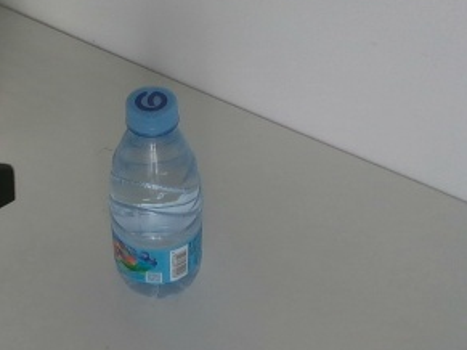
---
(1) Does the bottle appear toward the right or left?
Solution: left
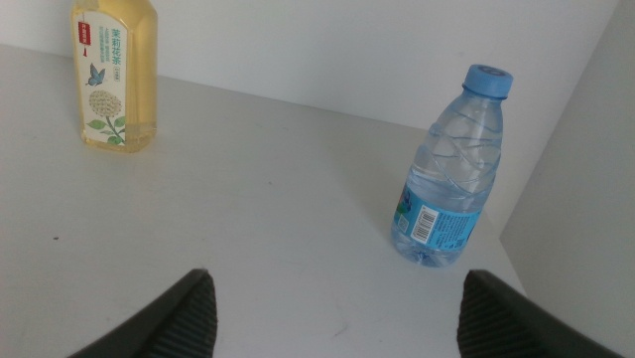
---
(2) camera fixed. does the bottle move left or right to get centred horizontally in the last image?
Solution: left
